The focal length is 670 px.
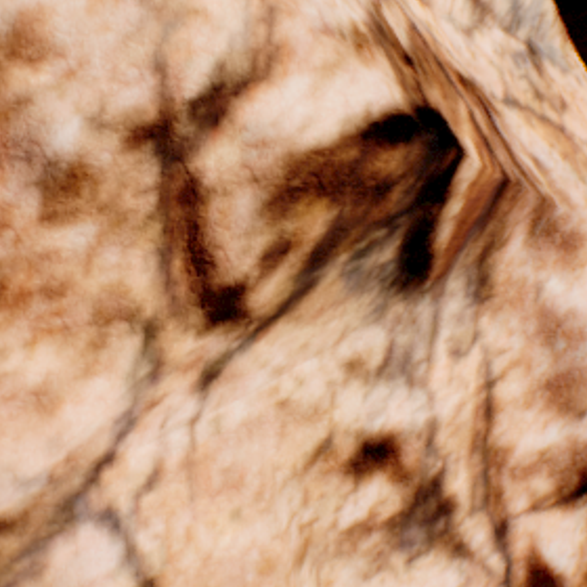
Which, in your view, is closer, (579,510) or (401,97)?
(401,97)

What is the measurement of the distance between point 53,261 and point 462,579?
4408 millimetres

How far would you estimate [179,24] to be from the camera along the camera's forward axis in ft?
10.7

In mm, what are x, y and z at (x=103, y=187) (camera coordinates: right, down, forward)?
(-997, -557, 3359)

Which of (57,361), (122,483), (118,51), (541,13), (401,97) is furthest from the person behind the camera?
(541,13)

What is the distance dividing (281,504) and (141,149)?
8.70 feet

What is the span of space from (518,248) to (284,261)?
224 cm

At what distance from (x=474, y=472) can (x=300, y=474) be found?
1580 millimetres

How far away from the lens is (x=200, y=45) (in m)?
3.31

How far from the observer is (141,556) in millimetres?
4227

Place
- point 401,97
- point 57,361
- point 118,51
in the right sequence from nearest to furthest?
point 118,51
point 57,361
point 401,97

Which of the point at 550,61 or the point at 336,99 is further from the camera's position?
the point at 550,61

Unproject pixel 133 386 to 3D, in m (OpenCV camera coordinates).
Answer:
(-0.91, 0.51, 3.74)

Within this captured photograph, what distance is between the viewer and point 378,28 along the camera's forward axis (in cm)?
412

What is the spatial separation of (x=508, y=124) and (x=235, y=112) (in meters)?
2.79

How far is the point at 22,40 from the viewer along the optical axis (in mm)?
3033

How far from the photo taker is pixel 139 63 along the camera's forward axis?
3233mm

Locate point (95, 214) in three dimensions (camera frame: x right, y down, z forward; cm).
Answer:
(-105, -42, 339)

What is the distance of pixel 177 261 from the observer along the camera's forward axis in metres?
3.59

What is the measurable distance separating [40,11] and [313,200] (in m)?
1.74

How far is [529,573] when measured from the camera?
6459 mm

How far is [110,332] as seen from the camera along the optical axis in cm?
359
